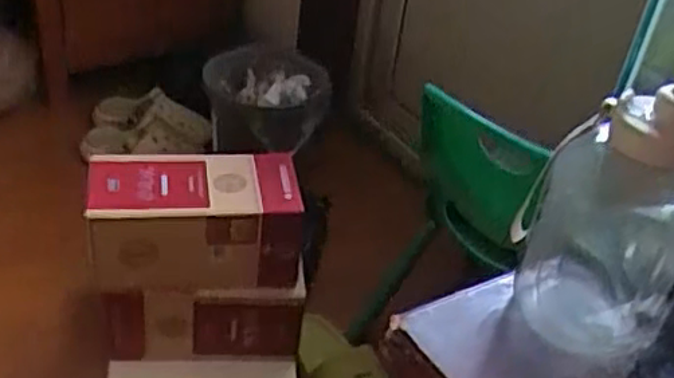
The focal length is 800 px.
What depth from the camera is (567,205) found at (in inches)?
26.38

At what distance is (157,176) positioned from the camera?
1.03m

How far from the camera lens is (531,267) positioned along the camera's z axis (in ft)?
2.49

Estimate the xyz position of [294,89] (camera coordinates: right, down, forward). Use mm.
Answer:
(-80, -185, 1493)

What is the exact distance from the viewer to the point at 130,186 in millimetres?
1030

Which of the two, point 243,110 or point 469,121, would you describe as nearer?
point 469,121

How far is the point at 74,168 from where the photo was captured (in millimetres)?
1483

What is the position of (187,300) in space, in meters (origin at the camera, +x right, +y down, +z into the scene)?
(-0.208, 0.156, 1.092)

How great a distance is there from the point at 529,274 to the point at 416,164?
2.278 ft

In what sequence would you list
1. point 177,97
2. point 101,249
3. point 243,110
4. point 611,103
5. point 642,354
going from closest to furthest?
point 611,103
point 642,354
point 101,249
point 243,110
point 177,97

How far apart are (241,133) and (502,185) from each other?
596 millimetres

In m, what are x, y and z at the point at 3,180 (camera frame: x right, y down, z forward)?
(-0.629, -0.017, 1.473)

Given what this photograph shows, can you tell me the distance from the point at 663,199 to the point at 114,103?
131.1 cm

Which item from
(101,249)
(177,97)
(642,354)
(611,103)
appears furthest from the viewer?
(177,97)

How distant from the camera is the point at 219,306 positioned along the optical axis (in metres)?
1.11

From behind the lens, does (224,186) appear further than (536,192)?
Yes

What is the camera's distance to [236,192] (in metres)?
1.02

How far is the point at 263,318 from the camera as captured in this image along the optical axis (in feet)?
3.70

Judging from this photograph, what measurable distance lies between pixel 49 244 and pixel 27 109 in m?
0.28

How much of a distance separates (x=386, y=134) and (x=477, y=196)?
0.44m

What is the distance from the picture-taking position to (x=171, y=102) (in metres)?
1.65

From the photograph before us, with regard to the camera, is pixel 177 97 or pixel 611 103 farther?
pixel 177 97

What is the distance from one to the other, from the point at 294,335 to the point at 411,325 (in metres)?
0.49
